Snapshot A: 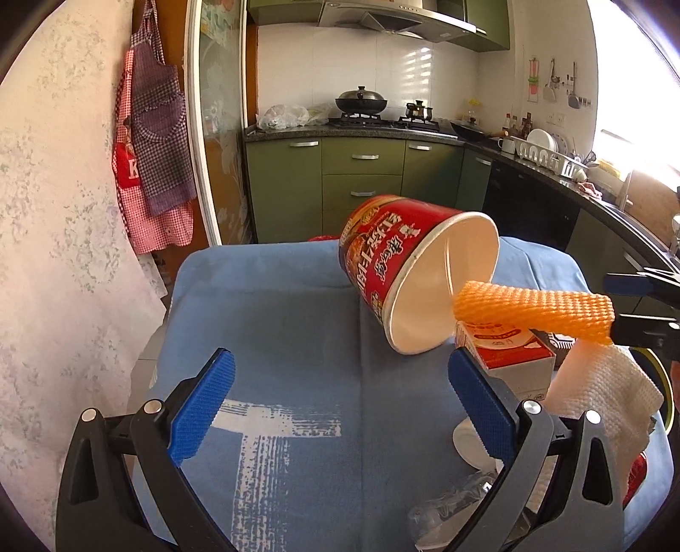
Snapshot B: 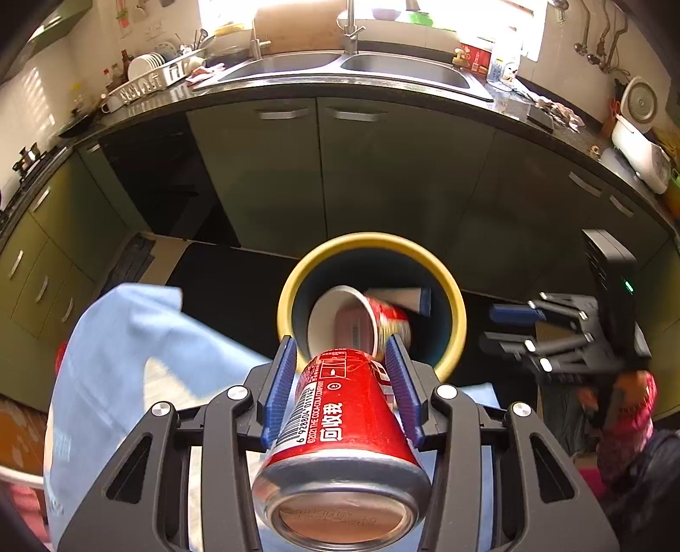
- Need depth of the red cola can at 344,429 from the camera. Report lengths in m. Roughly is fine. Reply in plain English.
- About 0.07 m from the camera.
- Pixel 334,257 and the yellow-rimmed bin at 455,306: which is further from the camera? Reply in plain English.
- Farther: pixel 334,257
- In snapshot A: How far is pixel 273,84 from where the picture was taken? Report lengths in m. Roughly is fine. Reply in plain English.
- Maybe 1.36 m.
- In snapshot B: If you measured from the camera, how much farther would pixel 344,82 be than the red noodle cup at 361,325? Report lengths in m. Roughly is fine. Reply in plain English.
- Something like 0.07 m.
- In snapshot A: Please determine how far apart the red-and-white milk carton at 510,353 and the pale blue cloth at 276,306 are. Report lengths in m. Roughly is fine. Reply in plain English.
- approx 0.22 m
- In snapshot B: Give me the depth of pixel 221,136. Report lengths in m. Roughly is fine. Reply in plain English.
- Around 0.60 m.
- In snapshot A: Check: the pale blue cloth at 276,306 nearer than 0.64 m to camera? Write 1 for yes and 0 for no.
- 1
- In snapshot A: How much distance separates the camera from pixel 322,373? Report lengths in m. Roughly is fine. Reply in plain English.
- The camera is 0.21 m from pixel 322,373.
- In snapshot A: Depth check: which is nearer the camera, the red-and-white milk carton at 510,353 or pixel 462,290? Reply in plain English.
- The red-and-white milk carton at 510,353 is nearer.
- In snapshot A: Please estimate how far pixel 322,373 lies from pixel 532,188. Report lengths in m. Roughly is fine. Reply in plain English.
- ~1.19 m
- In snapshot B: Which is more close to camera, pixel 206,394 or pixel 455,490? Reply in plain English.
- The closer one is pixel 455,490.
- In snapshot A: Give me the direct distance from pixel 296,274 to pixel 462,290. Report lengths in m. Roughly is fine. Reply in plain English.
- Straight line: 0.19 m.
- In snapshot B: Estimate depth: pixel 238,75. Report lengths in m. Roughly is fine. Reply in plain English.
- Its depth is about 0.60 m.
